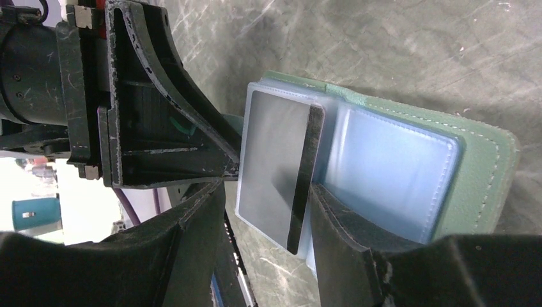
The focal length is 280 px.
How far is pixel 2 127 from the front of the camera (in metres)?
0.24

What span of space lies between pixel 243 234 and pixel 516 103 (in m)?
0.21

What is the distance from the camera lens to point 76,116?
143 mm

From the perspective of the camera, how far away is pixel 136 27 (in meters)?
0.13

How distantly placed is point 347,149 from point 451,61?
0.05 meters

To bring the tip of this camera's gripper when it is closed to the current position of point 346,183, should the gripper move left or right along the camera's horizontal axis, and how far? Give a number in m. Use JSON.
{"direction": "right", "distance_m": 0.039}

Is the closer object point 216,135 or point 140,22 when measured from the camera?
point 140,22

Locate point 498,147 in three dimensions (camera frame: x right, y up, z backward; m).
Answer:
(0.075, 0.002, -0.093)

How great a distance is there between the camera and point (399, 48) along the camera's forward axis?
123 mm

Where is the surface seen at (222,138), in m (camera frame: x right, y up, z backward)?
(-0.033, 0.009, -0.173)

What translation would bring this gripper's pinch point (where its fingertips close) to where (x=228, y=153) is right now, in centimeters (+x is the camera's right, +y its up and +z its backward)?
(-2.5, 1.8, -3.2)

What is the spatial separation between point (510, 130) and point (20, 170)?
3058mm

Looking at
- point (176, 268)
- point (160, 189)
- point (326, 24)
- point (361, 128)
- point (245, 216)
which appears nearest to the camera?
point (176, 268)

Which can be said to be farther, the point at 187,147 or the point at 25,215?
the point at 25,215

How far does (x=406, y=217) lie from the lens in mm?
113

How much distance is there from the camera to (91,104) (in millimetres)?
144

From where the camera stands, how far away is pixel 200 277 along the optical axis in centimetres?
10.1

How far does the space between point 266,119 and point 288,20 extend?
69mm

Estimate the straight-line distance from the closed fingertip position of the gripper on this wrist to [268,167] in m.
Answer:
0.02

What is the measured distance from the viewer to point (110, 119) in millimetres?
143

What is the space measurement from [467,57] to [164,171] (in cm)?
16.6

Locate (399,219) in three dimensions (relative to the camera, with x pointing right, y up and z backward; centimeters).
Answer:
(5.2, -2.8, -11.6)

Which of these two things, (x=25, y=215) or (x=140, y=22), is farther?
(x=25, y=215)

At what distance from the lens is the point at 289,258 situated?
19.5 centimetres

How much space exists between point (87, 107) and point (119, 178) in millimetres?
41

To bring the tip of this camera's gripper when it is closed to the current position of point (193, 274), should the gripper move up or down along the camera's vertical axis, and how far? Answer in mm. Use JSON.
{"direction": "down", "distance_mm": 23}

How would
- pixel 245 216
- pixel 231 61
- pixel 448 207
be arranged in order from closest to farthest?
pixel 448 207 < pixel 245 216 < pixel 231 61
